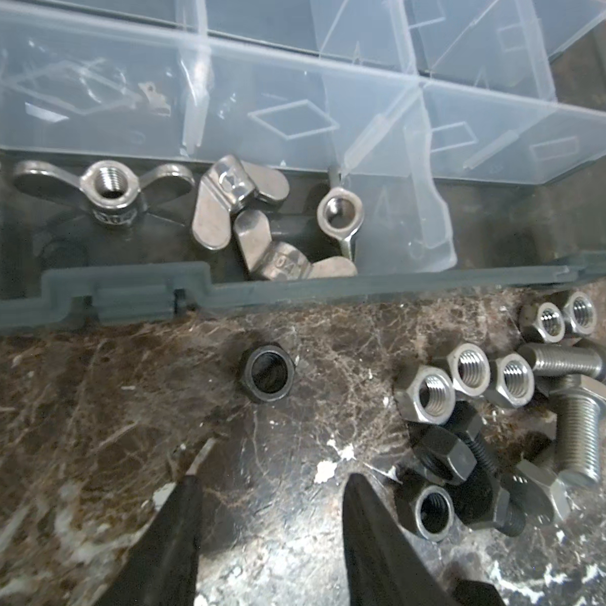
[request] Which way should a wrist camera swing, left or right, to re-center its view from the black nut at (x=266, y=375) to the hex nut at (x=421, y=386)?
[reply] right
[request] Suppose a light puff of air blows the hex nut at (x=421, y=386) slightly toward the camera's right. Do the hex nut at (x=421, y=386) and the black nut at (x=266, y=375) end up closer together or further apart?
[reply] further apart
